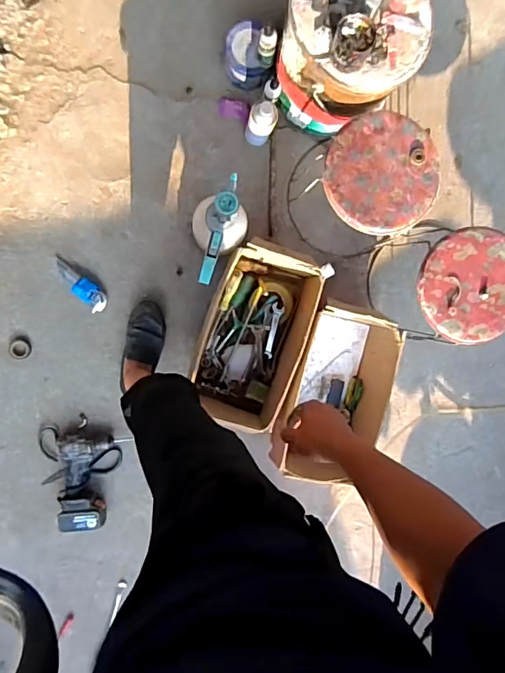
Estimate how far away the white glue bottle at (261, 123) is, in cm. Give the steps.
Opposite edges: (268, 100), (254, 146)
Physical size: about 11.6 cm
Size in the image = sqrt((268 - 254)^2 + (146 - 100)^2) = 48 px
Focal length: about 480 px
Distance = focal length * physical size / size in the image = 480 * 11.6 / 48 = 116.0 cm
